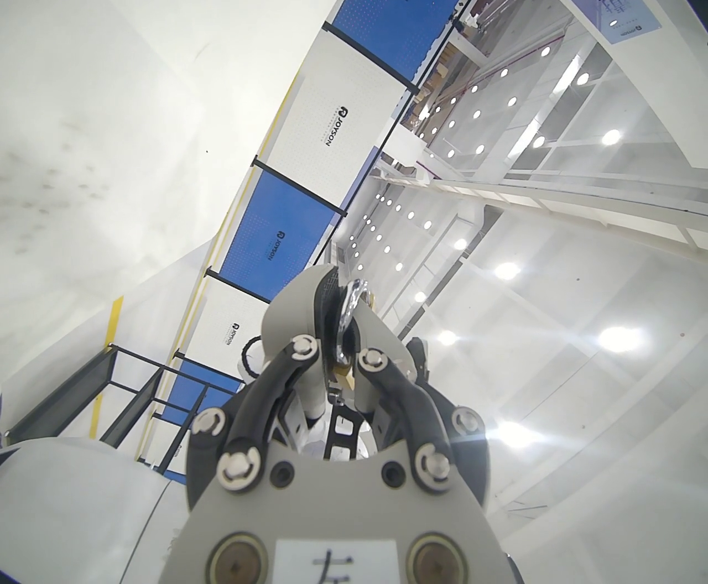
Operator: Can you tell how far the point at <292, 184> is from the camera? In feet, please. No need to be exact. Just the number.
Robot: 10
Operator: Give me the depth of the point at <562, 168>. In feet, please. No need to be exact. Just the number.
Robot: 26
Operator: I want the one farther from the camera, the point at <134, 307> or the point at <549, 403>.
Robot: point at <549, 403>
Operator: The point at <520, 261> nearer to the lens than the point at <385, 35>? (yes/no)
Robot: no
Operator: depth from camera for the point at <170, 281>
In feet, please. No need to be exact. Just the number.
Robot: 8
